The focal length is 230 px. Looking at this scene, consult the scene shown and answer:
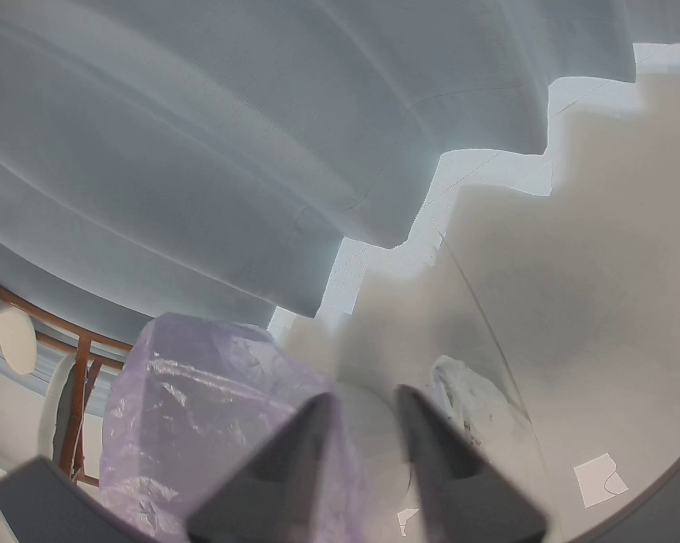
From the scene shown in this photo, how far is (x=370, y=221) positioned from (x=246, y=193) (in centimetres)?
16.4

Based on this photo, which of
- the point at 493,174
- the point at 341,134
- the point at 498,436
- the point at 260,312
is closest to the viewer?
the point at 498,436

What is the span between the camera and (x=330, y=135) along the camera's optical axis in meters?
0.202

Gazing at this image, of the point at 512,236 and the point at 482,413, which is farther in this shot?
the point at 512,236

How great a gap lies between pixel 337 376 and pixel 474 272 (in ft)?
0.772

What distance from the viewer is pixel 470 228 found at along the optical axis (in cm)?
26.8

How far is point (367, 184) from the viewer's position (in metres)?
0.238

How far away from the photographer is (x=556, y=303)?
0.536 ft

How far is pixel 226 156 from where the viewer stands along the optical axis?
0.262m

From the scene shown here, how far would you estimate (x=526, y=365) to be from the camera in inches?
6.48

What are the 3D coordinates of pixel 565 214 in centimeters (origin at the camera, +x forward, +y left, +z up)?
(17.9, -23.9, 6.4)

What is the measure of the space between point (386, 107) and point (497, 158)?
18.1cm

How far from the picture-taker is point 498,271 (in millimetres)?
221

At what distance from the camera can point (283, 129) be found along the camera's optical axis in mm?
178

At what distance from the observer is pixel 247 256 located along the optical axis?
0.303 m

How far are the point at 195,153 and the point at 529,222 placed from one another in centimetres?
39.7

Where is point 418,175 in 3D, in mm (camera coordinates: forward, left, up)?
(279, -98, 125)

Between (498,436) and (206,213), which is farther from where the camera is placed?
(206,213)

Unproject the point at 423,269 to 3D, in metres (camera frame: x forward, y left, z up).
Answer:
(0.298, -0.109, 0.003)

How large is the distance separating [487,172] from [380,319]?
0.259m

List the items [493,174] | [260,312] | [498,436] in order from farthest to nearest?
1. [260,312]
2. [493,174]
3. [498,436]

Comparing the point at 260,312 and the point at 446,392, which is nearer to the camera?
the point at 446,392

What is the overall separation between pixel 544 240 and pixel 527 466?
22.3 centimetres
